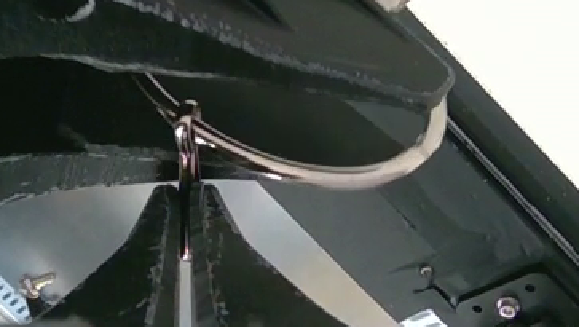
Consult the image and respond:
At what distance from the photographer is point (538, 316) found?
47.8cm

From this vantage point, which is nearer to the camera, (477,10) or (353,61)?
(353,61)

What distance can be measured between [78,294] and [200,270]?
0.056 ft

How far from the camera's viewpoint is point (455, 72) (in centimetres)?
40.6

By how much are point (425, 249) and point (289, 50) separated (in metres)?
0.38

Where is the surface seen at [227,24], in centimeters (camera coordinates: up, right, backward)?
(2.5, -1.2, -12.3)

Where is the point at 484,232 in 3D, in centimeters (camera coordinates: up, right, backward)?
(-4.2, 12.1, -46.4)

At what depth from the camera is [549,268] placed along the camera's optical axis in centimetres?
46.4

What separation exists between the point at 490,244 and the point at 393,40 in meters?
0.35

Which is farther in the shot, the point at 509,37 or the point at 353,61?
the point at 509,37

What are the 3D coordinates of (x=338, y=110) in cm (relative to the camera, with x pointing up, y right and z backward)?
(1.3, 1.1, -16.5)

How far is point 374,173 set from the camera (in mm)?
158

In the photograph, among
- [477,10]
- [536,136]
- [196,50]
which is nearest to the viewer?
[196,50]

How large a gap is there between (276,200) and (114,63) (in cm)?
38.5

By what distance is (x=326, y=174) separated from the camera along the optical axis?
6.15 inches

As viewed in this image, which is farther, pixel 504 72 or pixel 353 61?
pixel 504 72

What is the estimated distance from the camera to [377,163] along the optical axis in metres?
0.16

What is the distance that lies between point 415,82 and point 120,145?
6.2 cm

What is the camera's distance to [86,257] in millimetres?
613

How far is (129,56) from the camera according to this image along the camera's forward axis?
0.384 feet

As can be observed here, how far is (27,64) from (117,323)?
3.47 inches

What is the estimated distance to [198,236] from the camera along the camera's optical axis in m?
0.11

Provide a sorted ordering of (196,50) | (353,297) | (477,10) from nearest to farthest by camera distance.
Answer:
(196,50), (477,10), (353,297)
